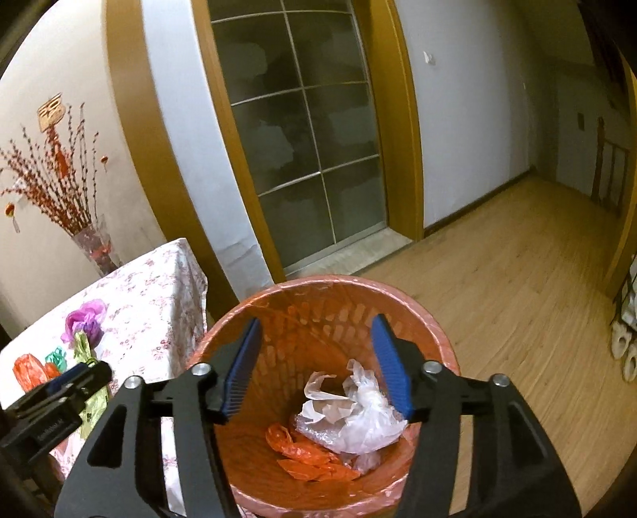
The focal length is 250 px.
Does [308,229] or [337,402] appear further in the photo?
[308,229]

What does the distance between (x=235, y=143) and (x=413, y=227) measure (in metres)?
1.221

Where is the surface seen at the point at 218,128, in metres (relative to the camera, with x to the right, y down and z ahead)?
(-0.372, -0.489, 0.780)

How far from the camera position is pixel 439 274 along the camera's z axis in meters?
1.309

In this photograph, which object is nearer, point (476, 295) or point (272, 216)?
point (476, 295)

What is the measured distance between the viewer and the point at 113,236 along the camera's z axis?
0.734 m

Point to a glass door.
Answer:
[294,135]

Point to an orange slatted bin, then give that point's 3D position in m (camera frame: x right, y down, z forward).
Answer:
[434, 330], at (0.115, 0.071, 0.216)

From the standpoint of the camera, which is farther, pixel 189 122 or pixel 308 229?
pixel 308 229

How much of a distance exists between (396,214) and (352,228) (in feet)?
1.097

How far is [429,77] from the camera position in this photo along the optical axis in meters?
1.064

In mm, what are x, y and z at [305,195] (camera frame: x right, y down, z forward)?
(-68, -369, 1406)

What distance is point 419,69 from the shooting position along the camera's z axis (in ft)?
3.326

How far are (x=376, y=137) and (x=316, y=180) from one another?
509 mm

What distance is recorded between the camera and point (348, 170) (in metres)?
1.458

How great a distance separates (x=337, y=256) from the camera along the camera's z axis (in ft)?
5.390

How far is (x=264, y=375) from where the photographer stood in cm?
33.1

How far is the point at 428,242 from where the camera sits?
1572mm

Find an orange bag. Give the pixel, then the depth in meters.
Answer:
(306,454), 0.285 meters

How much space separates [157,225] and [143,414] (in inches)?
38.94
